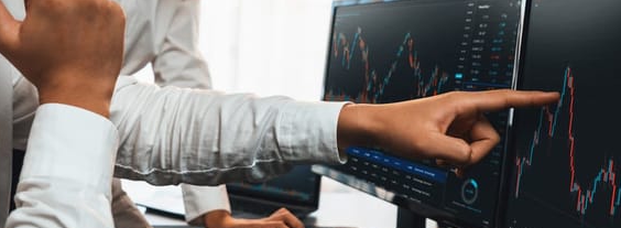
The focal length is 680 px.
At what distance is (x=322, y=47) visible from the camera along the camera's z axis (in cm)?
229

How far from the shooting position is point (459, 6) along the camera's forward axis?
0.97 meters

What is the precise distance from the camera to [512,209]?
2.62 feet

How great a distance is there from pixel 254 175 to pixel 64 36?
34cm

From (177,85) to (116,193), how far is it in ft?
1.04

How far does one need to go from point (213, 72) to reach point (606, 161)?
172cm

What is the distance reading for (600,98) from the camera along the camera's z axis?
63 cm

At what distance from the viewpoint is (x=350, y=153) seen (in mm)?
1157

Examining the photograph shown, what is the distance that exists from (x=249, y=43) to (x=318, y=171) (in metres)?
1.03

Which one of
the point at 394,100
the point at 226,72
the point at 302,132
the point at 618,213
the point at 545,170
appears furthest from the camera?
the point at 226,72

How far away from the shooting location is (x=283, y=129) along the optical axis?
885 mm

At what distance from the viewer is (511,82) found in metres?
0.85

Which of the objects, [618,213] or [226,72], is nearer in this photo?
[618,213]

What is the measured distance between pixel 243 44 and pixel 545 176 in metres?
1.62

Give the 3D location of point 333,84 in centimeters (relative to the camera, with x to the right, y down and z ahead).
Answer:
(4, -6, 128)

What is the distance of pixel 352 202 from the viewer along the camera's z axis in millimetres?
1568

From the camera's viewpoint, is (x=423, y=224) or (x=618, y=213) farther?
(x=423, y=224)

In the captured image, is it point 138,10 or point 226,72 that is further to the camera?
point 226,72

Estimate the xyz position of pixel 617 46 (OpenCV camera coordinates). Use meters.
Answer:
(0.28, -0.06, 0.61)

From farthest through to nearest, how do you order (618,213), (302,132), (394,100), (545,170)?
1. (394,100)
2. (302,132)
3. (545,170)
4. (618,213)

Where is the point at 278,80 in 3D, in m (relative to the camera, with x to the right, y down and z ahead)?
(-0.11, -0.11, 2.27)

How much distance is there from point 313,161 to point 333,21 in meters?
0.49

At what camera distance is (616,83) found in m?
0.61
